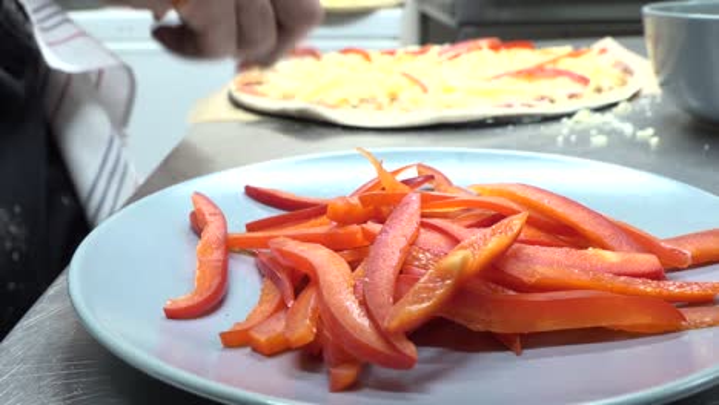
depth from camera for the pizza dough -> About 88.8 cm.
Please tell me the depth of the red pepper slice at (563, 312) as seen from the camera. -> I'd say 48.6 cm.
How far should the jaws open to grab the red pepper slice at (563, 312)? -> Probably around 1.3 cm.
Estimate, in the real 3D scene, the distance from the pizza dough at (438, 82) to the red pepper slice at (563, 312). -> 42.2 cm
